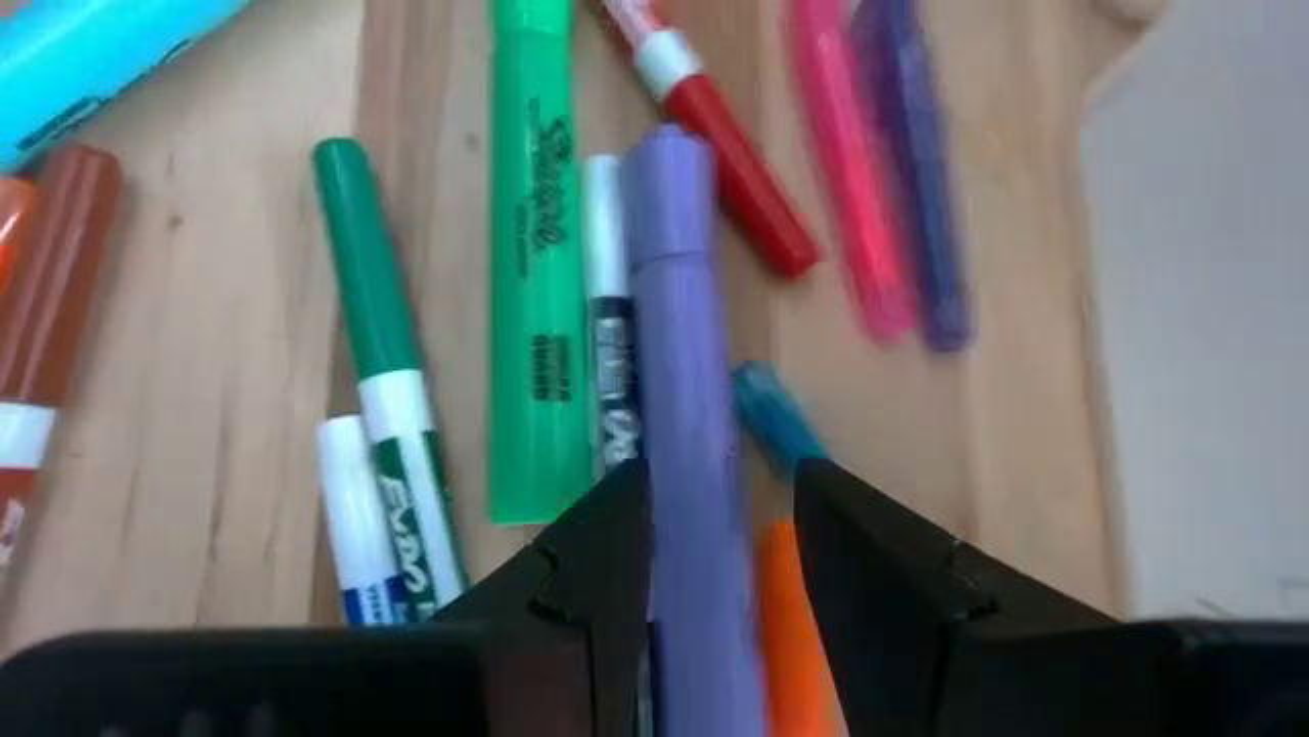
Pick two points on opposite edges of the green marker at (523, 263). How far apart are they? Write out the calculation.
Actual size ≈ 1.7 cm
Edges: (489, 263), (581, 263)
Size in pixels = 581 - 489 = 92 px
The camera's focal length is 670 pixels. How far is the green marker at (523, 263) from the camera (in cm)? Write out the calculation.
Distance = focal length · actual size / size in pixels = 670 · 1.7 / 92 = 12.4 cm
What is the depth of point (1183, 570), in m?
0.129
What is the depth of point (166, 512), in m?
0.116
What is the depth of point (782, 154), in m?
0.148
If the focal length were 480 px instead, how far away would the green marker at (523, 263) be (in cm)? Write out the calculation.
Distance = focal length · actual size / size in pixels = 480 · 1.7 / 92 = 8.9 cm
